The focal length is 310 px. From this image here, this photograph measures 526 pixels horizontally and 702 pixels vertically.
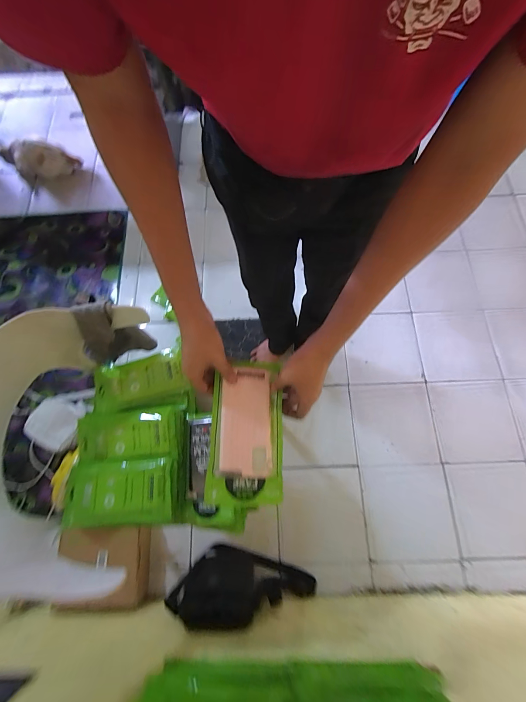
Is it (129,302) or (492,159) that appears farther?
(129,302)

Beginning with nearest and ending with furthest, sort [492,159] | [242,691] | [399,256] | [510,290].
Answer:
[492,159], [399,256], [242,691], [510,290]

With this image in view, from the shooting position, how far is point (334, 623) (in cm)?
83.1

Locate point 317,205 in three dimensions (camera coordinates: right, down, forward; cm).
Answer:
(8.7, -23.3, 49.3)

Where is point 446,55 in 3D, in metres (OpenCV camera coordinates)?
(0.120, -0.193, 0.201)

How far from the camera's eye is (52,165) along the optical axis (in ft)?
4.907

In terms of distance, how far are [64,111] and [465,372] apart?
2568mm

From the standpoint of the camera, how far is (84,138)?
1835 mm

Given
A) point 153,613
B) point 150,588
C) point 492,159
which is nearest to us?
point 492,159

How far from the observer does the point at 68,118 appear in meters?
1.833

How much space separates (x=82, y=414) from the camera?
1.181 metres

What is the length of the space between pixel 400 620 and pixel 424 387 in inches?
29.07

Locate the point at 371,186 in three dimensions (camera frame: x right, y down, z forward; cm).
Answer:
(16.3, -24.7, 46.1)

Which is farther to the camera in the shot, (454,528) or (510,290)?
(510,290)

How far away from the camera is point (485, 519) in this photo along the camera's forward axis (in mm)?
1052

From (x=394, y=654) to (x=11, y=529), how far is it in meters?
0.881

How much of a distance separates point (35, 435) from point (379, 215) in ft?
4.221

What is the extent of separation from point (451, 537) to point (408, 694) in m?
0.764

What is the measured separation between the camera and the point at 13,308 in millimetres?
1333

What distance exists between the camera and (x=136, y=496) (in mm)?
581

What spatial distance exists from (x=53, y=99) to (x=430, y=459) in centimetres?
272.1

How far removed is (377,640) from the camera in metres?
0.772
